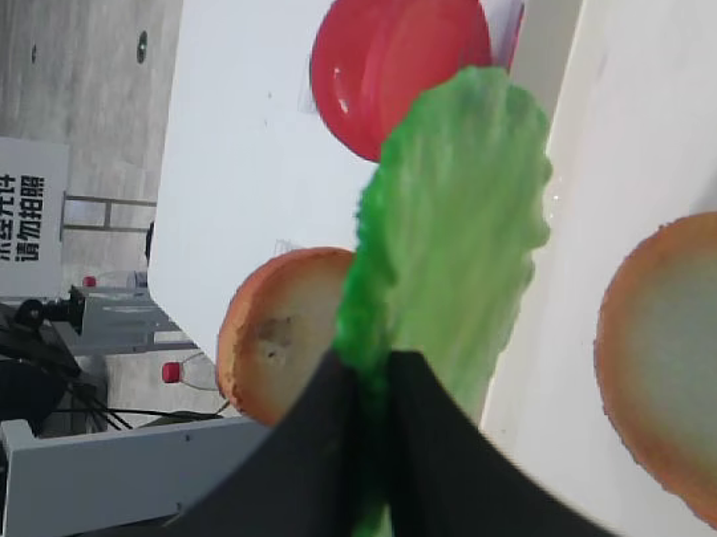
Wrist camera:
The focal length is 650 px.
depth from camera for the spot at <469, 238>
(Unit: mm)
139 mm
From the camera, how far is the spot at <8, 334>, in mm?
1056 mm
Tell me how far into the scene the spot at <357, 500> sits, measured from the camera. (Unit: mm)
109 mm
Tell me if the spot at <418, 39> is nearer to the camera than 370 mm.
yes
